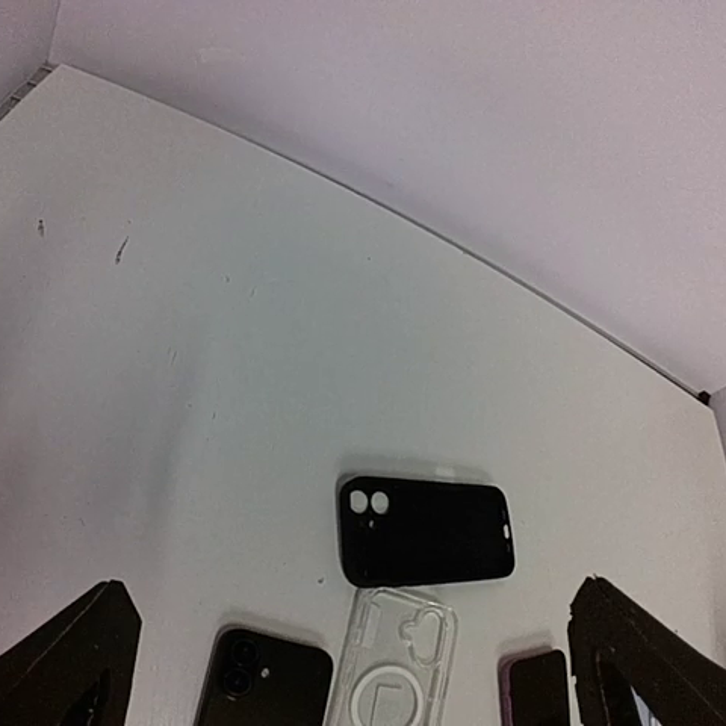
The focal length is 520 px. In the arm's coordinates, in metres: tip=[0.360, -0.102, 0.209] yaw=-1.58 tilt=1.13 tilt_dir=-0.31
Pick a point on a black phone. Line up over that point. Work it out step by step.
Black phone: pixel (260, 684)
Going straight down, the gripper lands at: (149, 634)
Gap right in the image ≈ 0.064 m
Gap up in the image ≈ -0.021 m
Image right, in the arm's axes = (cos(yaw), sin(yaw)) = (cos(-1.58), sin(-1.58)) = (-0.009, -1.000)
Image up, in the arm's axes = (-sin(yaw), cos(yaw)) = (1.000, -0.009)
Move = gap right · image right + gap up · image up = 0.064 · (-0.009, -1.000) + (-0.021) · (1.000, -0.009) = (-0.022, -0.064) m
Target = tip + move = (0.360, -0.102) + (-0.022, -0.064) = (0.338, -0.166) m
Length of the move = √((-0.022)² + (-0.064)²) = 0.068 m
Lined up before the move (within 0.02 m)? 0.068 ≥ 0.02, so no
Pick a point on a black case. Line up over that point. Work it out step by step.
Black case: pixel (427, 530)
Going straight down, the gripper lands at: (149, 634)
Gap right in the image ≈ 0.184 m
Gap up in the image ≈ 0.089 m
Image right, in the arm's axes = (cos(yaw), sin(yaw)) = (cos(-1.58), sin(-1.58)) = (-0.009, -1.000)
Image up, in the arm's axes = (-sin(yaw), cos(yaw)) = (1.000, -0.009)
Move = gap right · image right + gap up · image up = 0.184 · (-0.009, -1.000) + 0.089 · (1.000, -0.009) = (0.087, -0.185) m
Target = tip + move = (0.360, -0.102) + (0.087, -0.185) = (0.447, -0.287) m
Length of the move = √(0.087² + (-0.185)²) = 0.204 m
Lined up before the move (within 0.02 m)? 0.204 ≥ 0.02, so no
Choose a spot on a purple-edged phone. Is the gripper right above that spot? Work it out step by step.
Purple-edged phone: pixel (539, 690)
Going straight down, the gripper lands at: (149, 634)
Gap right in the image ≈ 0.291 m
Gap up in the image ≈ -0.039 m
Image right, in the arm's axes = (cos(yaw), sin(yaw)) = (cos(-1.58), sin(-1.58)) = (-0.009, -1.000)
Image up, in the arm's axes = (-sin(yaw), cos(yaw)) = (1.000, -0.009)
Move = gap right · image right + gap up · image up = 0.291 · (-0.009, -1.000) + (-0.039) · (1.000, -0.009) = (-0.042, -0.291) m
Target = tip + move = (0.360, -0.102) + (-0.042, -0.291) = (0.318, -0.393) m
Length of the move = √((-0.042)² + (-0.291)²) = 0.294 m
Lined up (within 0.02 m)? 0.294 ≥ 0.02, so no
